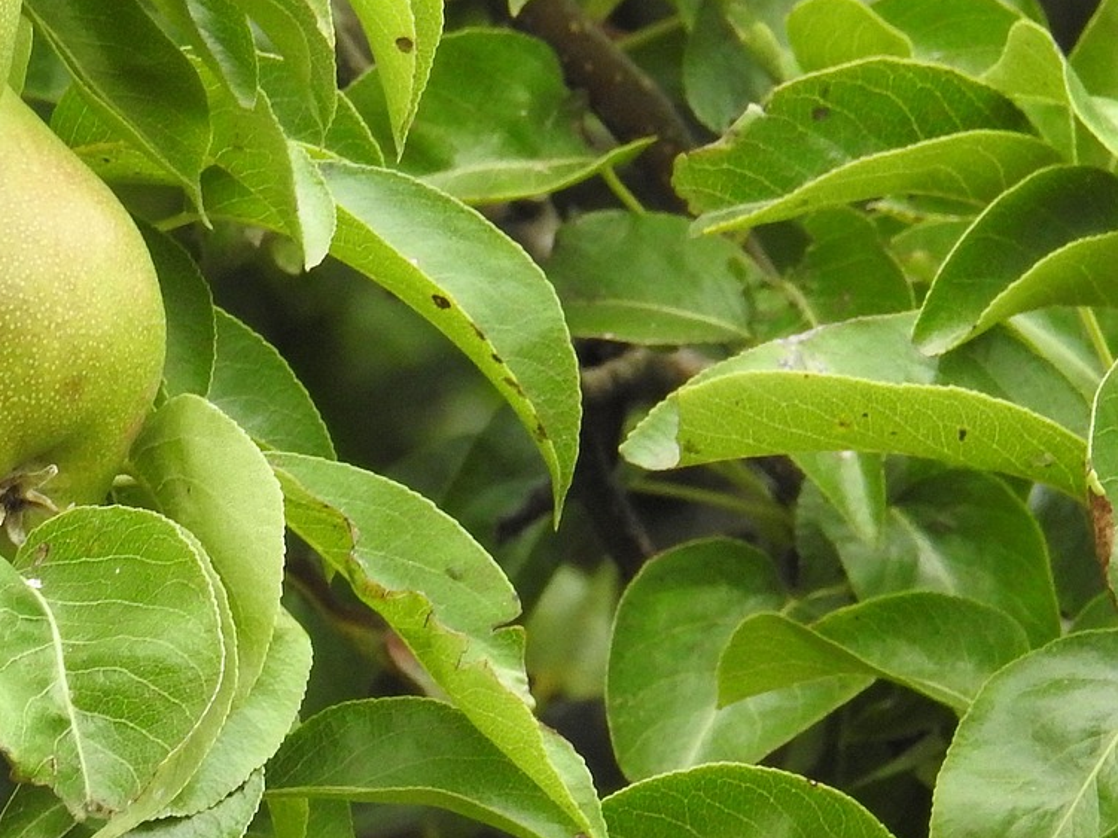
**Camera-to-green leaf located at 852,410 range? No need to be exact. Answer in a sentence.**
The distance from the camera to the green leaf located at 852,410 is 64 centimetres.

